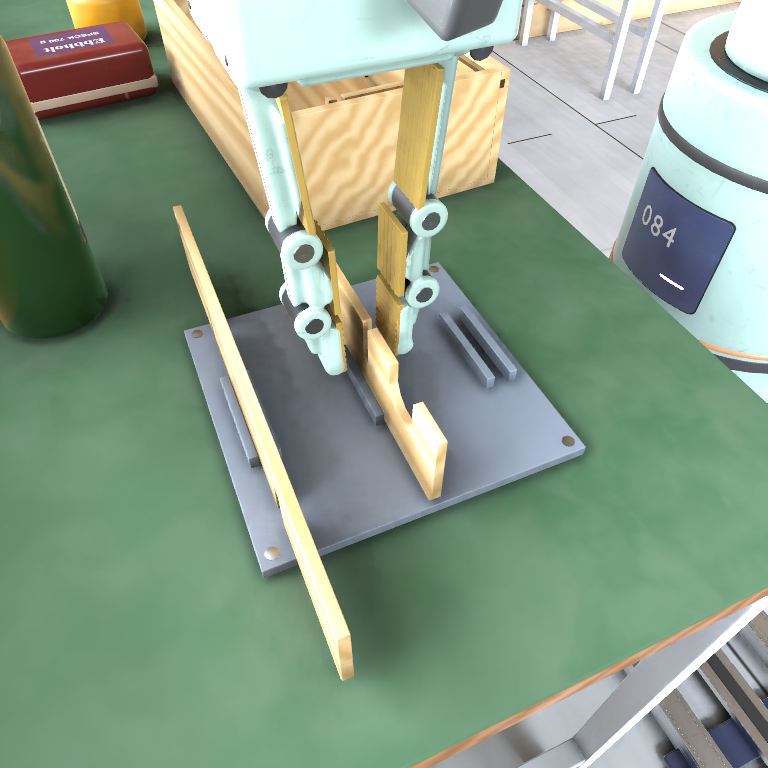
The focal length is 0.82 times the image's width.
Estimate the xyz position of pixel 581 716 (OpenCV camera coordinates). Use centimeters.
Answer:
(32.0, 53.8, 102.4)

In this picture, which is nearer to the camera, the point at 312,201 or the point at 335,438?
the point at 335,438

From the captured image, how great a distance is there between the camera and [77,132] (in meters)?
0.67

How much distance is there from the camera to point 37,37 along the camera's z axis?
27.07 inches

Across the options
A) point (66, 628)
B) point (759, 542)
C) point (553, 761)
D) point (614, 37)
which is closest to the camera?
point (66, 628)

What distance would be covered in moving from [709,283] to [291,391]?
0.49m

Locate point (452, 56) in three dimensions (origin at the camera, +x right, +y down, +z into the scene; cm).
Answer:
(2.8, -13.3, 25.7)

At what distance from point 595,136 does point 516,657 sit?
2383 millimetres

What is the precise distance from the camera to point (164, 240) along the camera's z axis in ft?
1.76

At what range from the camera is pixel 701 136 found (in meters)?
0.60

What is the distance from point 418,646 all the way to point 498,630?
1.63 inches

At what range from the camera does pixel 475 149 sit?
565 mm

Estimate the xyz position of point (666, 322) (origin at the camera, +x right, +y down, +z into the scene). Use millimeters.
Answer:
(211, -46, 472)

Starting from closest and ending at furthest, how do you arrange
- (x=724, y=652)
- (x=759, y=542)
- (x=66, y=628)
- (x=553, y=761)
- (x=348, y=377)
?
(x=66, y=628)
(x=759, y=542)
(x=348, y=377)
(x=553, y=761)
(x=724, y=652)

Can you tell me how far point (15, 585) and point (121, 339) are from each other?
0.19m

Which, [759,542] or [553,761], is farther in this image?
[553,761]

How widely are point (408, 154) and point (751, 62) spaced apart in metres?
0.43

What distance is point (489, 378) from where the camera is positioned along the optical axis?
0.41 metres

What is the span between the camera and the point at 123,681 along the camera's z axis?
301mm

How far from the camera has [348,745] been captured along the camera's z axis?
0.931 feet

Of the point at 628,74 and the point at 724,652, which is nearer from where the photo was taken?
the point at 724,652

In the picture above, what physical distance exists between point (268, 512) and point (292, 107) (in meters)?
0.51

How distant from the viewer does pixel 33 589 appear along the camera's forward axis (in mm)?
331
